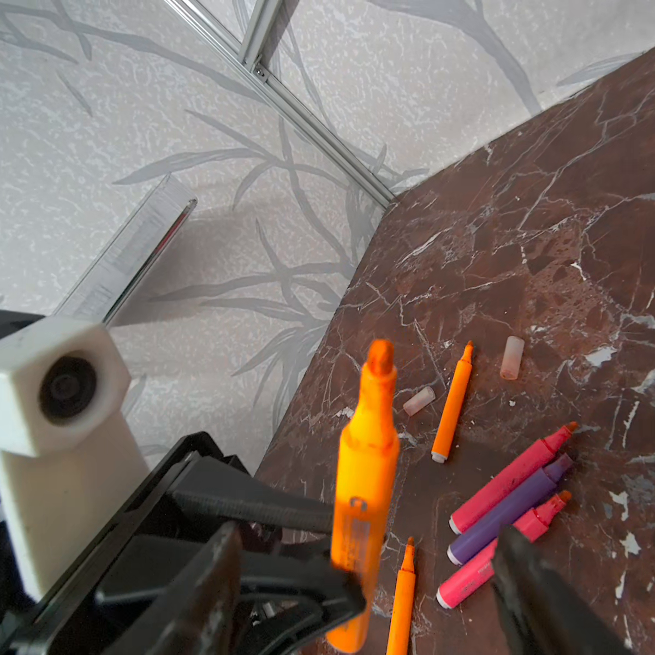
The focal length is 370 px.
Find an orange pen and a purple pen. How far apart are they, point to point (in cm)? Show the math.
Orange pen: pixel (367, 462), depth ~ 9.0 cm
Purple pen: pixel (535, 489), depth ~ 26.3 cm
Offset across the image ~ 14.4 cm
Depth offset = 26.3 - 9.0 = 17.3 cm
Distance = sqrt(offset across the image**2 + depth offset**2) = sqrt(14.4**2 + 17.3**2) = 22.5 cm
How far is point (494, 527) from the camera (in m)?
0.274
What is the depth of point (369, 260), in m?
0.771
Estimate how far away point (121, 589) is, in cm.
11.3
